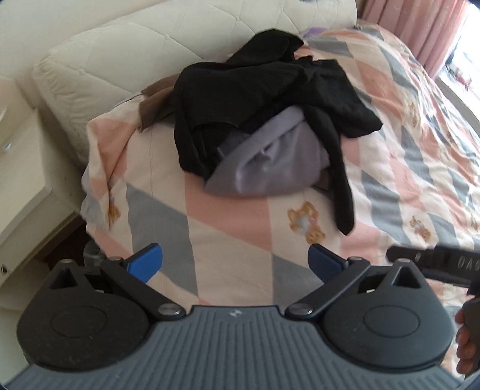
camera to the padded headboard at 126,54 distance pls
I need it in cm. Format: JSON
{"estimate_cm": 39.6}
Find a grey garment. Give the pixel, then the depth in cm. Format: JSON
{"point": [270, 168], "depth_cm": 31.3}
